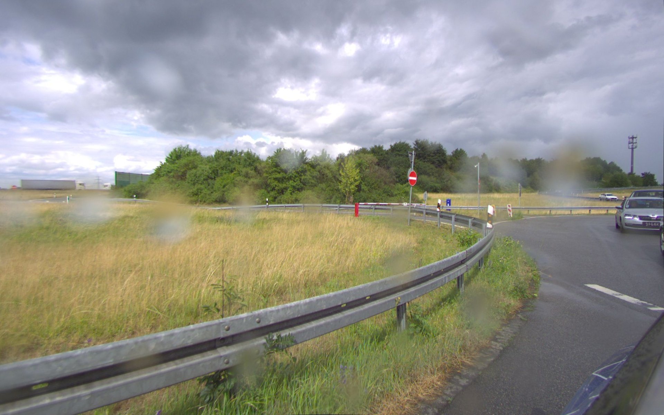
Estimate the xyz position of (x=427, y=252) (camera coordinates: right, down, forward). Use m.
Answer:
(2.91, 1.36, 9.94)

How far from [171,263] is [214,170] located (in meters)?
55.3

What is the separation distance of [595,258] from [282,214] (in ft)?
72.2

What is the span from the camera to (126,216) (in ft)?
85.6

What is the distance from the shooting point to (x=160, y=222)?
24575 mm

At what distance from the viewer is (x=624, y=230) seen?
1375 centimetres

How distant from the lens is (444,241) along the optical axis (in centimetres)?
1168

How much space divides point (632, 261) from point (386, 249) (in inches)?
230

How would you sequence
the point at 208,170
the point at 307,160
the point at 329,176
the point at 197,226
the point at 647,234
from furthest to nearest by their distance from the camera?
the point at 208,170
the point at 307,160
the point at 329,176
the point at 197,226
the point at 647,234

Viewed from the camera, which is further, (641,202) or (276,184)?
(276,184)

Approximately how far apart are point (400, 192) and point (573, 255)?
4110cm

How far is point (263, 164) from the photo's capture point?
52.6 m

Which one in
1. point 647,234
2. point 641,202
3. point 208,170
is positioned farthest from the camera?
point 208,170

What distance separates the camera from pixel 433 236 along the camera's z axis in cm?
1333

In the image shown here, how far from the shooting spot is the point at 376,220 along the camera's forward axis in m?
20.2

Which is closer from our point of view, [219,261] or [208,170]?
[219,261]

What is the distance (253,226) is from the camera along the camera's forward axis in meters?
21.7

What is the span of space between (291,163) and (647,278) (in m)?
46.9

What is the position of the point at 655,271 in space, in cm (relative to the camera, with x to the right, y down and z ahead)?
(645, 129, 675)

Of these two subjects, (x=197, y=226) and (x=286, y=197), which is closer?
(x=197, y=226)

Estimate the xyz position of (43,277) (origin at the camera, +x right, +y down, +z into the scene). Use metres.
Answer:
(-6.20, 1.55, 7.50)

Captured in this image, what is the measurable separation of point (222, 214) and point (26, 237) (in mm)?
14251

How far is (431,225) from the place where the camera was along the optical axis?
16820mm
